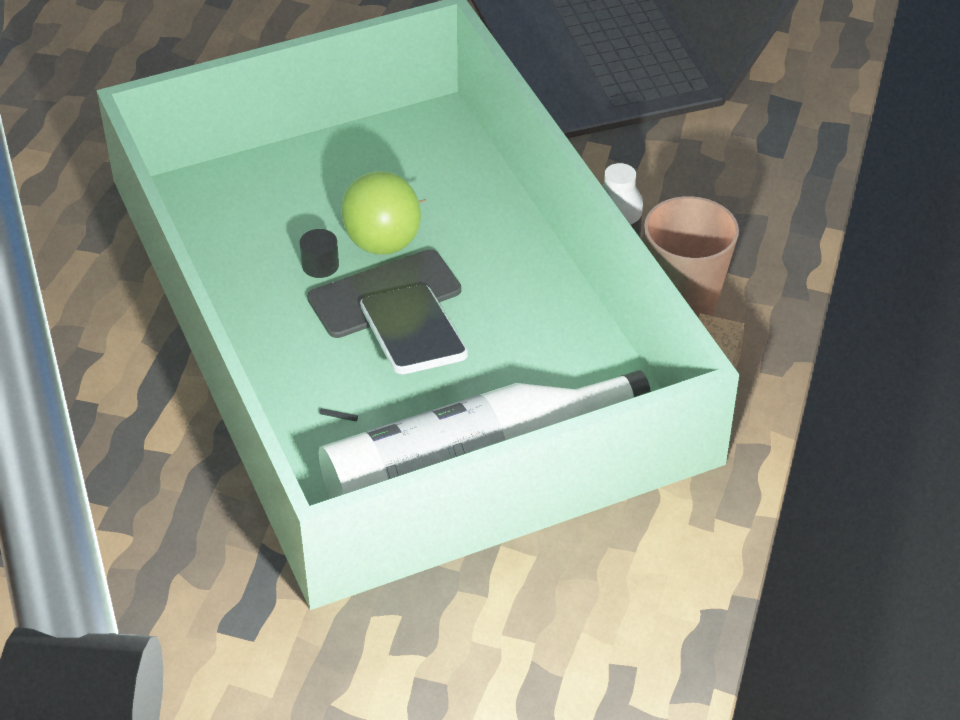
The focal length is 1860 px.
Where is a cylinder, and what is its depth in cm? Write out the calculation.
Pixel: (319, 253)
Edges: (319, 229), (319, 277)
Span in pixels = 277 − 229 = 48 px
True span ≈ 4.8 cm
Depth = focal length × true span ÷ span in pixels = 1860 × 4.8 ÷ 48 = 186.0 cm
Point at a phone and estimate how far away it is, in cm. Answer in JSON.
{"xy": [384, 278], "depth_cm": 183.2}
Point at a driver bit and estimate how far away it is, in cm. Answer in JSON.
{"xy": [338, 414], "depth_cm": 171.3}
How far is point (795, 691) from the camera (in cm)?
233.2
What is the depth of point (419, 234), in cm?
188.7
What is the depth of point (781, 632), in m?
2.394
